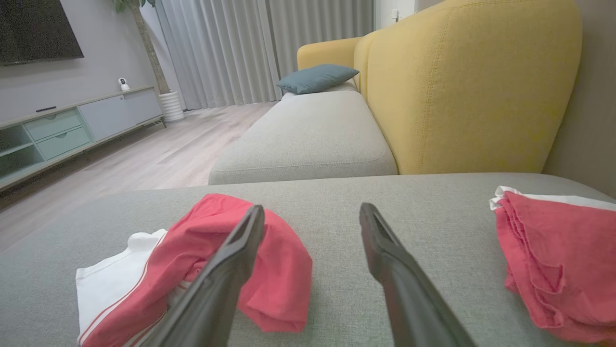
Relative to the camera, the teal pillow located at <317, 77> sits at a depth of 1.610 m.
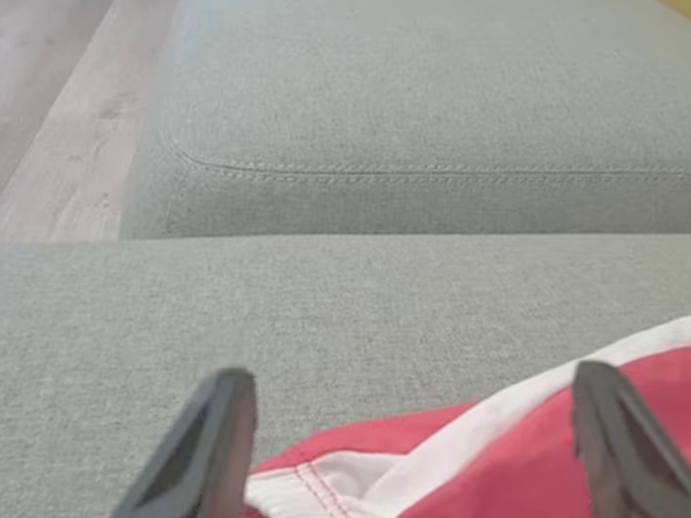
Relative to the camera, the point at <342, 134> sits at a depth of 0.533 m.
